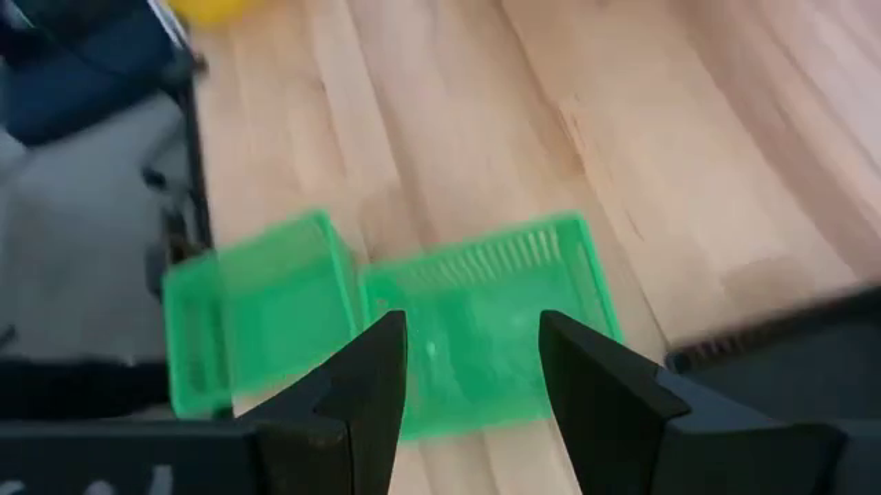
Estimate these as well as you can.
[request] Is the green basket @ (x=472, y=290) at a distance of less than 0.5 meters from the tips of the gripper fingers? Return a boolean.
[reply] true
